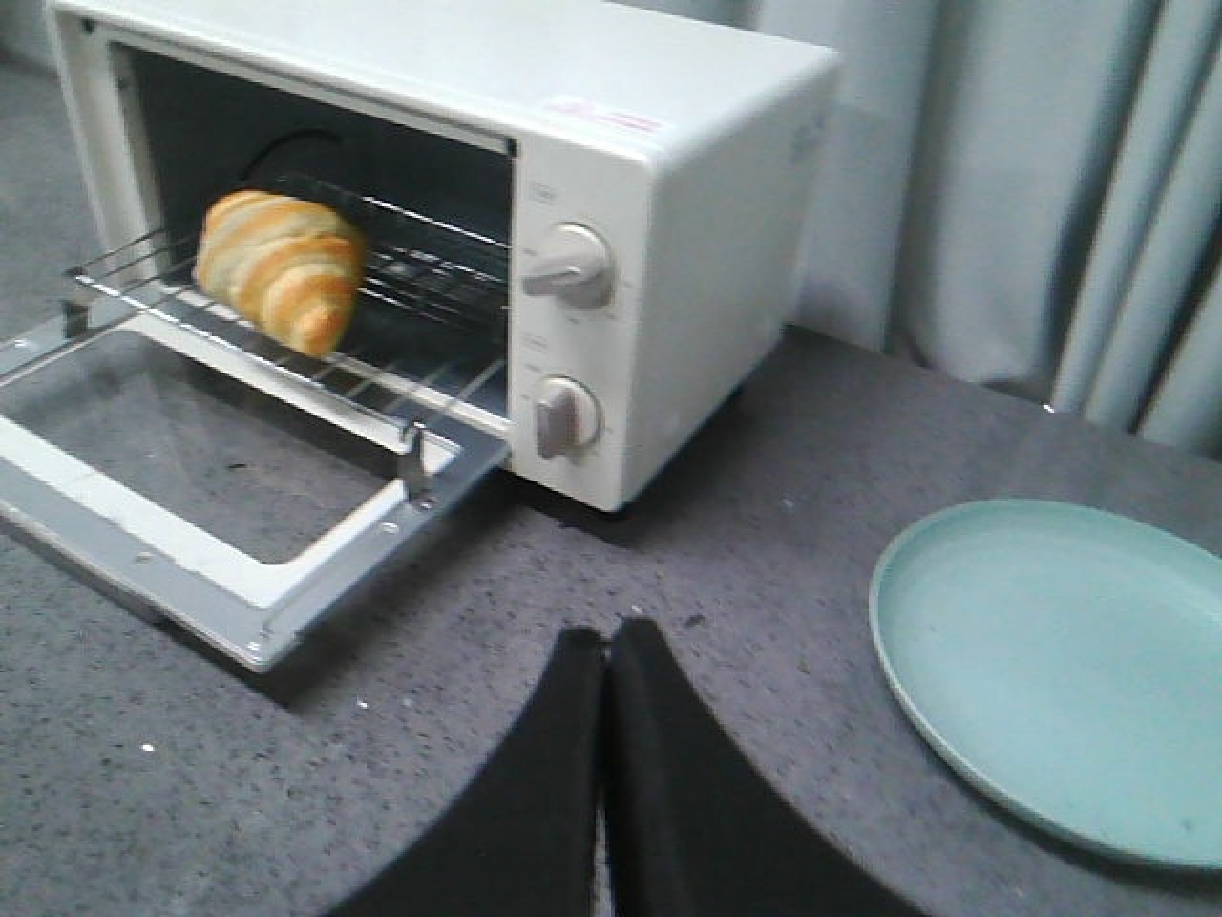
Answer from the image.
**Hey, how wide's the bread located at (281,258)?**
8.3 cm

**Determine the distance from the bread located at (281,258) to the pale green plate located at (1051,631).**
41.7 cm

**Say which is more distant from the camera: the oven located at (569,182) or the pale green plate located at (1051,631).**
the pale green plate

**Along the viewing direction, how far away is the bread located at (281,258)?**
47.1 cm

